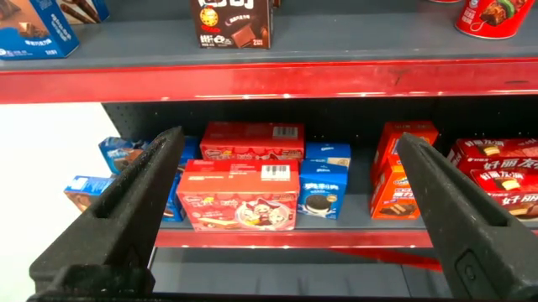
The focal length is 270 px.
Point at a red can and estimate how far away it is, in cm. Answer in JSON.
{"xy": [492, 18], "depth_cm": 32.5}
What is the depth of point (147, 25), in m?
0.408
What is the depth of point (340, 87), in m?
0.326
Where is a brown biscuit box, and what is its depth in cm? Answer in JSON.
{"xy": [232, 21], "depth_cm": 31.9}
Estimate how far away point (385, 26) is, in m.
0.378
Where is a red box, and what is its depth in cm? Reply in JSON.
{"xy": [238, 194], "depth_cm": 53.5}
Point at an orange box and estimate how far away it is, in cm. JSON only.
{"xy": [392, 204], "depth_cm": 59.8}
